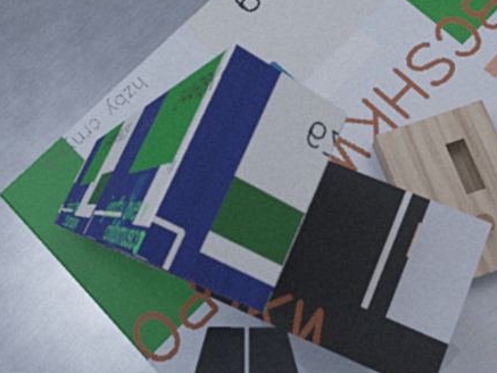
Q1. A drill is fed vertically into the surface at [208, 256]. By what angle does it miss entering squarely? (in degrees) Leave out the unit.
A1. 29

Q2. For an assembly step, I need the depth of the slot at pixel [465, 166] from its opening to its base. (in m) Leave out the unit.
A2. 0.014

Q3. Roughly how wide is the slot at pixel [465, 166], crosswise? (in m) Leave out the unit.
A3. 0.011

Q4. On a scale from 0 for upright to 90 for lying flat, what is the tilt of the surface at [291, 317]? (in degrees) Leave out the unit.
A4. 90

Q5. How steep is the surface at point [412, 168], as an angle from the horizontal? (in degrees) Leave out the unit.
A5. 0

